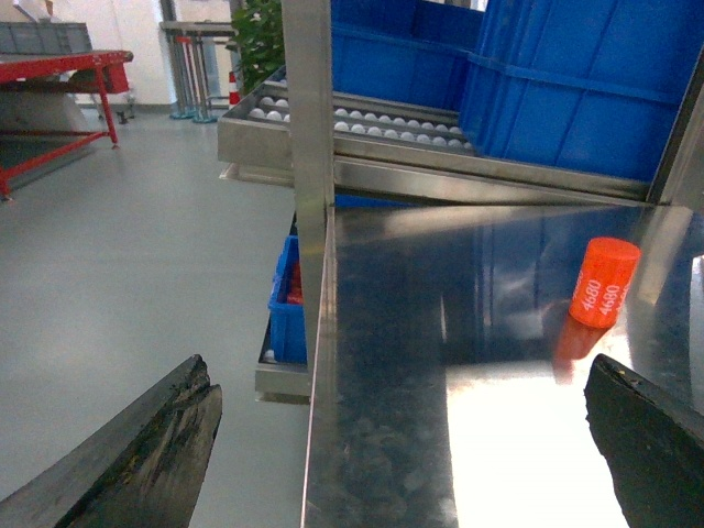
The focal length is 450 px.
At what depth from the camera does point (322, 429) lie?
0.35 m

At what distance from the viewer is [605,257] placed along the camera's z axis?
16.81 inches

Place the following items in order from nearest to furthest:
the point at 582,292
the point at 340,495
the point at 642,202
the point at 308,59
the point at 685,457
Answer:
the point at 685,457, the point at 340,495, the point at 582,292, the point at 308,59, the point at 642,202

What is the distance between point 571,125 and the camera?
796 millimetres

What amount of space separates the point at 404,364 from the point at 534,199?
49.4 centimetres

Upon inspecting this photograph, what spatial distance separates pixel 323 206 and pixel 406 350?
379 millimetres

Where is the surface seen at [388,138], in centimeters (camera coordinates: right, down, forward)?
(6.4, -29.7, 96.7)

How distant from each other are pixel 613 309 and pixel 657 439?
426 millimetres

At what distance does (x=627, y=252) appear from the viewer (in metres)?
0.43

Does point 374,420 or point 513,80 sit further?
point 513,80

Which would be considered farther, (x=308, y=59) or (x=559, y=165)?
(x=559, y=165)

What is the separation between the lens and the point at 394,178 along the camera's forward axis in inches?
29.28

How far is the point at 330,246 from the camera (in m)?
0.62

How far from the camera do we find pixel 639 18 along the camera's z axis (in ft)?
2.32

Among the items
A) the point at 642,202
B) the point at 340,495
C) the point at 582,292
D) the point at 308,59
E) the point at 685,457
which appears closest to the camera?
the point at 685,457

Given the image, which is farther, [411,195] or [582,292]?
[411,195]

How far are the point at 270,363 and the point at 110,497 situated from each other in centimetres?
100.4

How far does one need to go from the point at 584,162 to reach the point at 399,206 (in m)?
0.36

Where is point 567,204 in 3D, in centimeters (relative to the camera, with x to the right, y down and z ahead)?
(36.8, -12.4, 78.3)

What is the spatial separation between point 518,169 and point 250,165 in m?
0.47

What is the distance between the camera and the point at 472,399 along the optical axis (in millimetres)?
380

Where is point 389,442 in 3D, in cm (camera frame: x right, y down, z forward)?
(2.3, 13.0, 34.1)

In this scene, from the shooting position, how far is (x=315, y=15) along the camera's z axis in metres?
0.59
